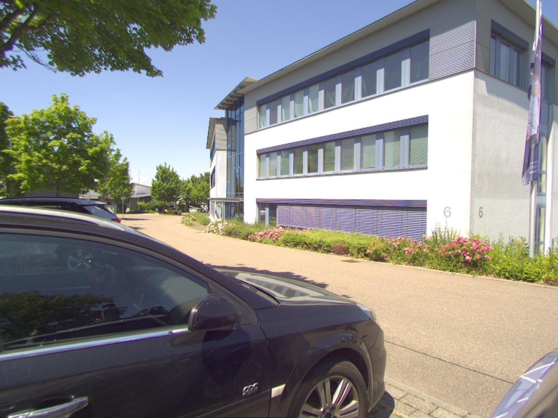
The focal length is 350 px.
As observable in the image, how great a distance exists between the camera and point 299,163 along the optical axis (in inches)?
828

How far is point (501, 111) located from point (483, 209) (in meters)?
3.76

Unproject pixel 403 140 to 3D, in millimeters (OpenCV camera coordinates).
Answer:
(5171, -2752, 14851)

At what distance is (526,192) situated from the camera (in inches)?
599

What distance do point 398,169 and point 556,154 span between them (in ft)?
27.0

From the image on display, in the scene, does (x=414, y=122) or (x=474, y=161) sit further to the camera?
(x=414, y=122)

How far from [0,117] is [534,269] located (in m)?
29.9

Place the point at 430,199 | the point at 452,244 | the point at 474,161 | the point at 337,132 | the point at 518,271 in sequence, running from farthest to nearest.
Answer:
the point at 337,132 → the point at 430,199 → the point at 474,161 → the point at 452,244 → the point at 518,271

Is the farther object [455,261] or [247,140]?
[247,140]

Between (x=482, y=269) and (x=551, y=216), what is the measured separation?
37.3 ft

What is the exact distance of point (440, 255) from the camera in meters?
10.0

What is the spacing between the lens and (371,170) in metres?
16.0

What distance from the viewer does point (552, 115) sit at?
17.1 metres

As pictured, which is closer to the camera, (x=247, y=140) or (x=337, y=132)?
(x=337, y=132)

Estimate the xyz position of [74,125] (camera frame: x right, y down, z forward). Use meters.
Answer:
(-13.51, -5.34, 21.91)

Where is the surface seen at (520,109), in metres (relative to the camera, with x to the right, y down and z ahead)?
(9.69, -3.87, 14.66)

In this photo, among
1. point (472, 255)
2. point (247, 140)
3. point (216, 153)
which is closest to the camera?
point (472, 255)

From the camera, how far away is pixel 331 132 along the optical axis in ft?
59.0

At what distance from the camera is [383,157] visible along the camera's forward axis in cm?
1572

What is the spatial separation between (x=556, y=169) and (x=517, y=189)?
4260 millimetres

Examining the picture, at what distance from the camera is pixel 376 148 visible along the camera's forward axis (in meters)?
16.0

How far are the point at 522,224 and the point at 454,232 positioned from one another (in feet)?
21.5

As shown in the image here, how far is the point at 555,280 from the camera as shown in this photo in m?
7.88
